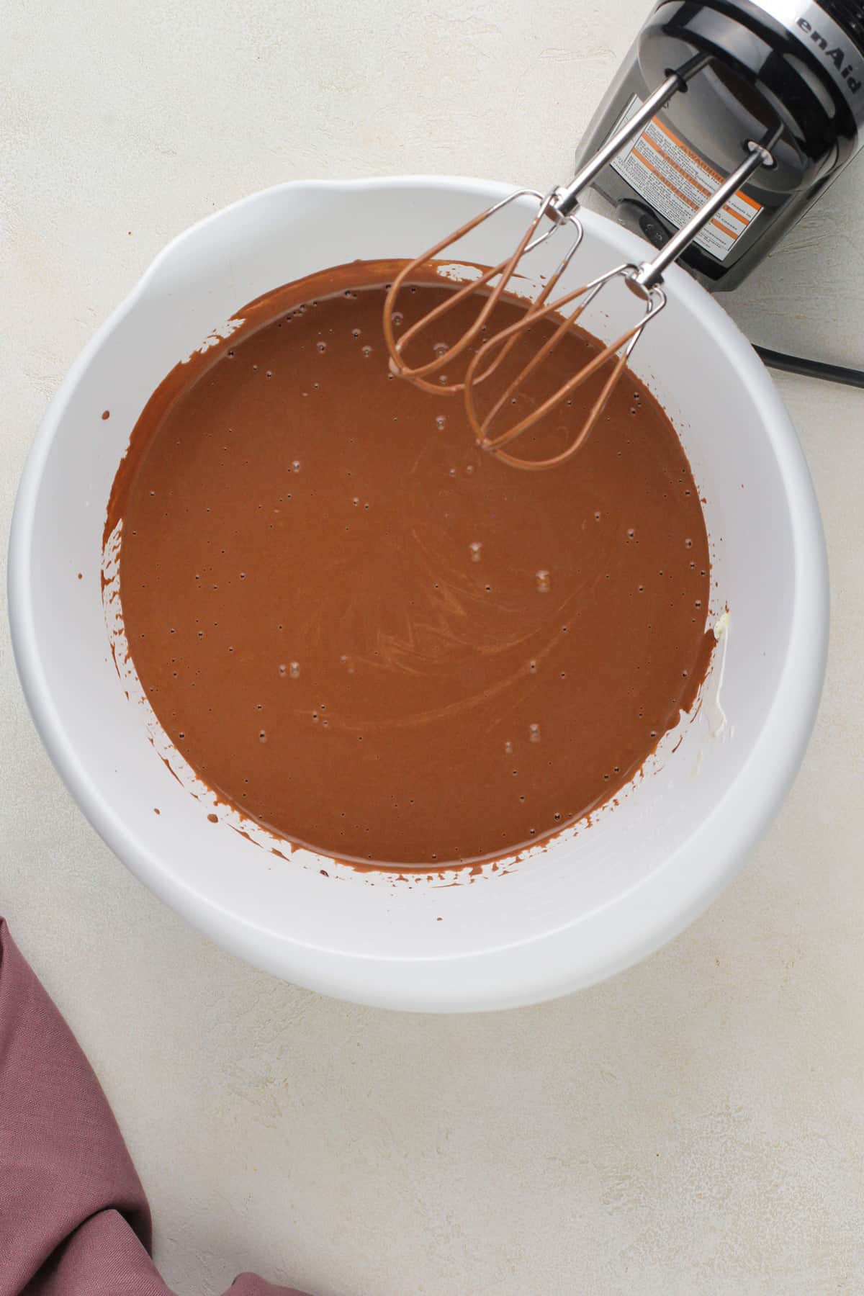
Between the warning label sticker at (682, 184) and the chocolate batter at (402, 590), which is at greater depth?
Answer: I'd go with the chocolate batter.
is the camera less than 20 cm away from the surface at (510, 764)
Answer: No.
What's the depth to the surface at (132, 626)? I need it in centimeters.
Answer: About 46.4 cm.
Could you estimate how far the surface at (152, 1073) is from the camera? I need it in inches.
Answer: 19.7 in.
